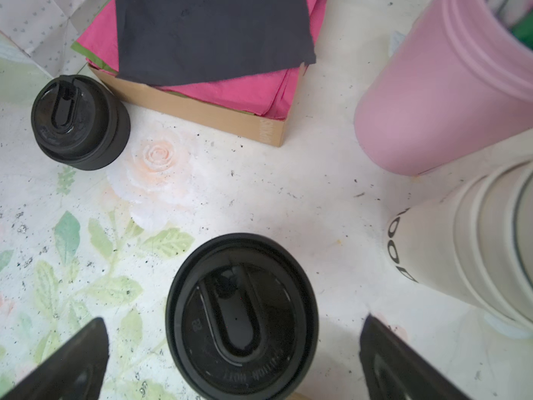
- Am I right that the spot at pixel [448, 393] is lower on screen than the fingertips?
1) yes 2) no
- 1
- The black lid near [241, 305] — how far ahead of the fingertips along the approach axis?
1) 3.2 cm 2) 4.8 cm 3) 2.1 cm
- 1
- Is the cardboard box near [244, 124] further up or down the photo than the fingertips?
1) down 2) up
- 2
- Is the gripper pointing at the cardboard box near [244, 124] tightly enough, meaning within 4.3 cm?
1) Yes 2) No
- 1
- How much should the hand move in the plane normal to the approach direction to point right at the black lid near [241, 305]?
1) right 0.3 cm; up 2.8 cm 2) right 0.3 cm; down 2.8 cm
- 2
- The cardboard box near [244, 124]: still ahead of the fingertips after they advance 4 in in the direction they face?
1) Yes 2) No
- 1
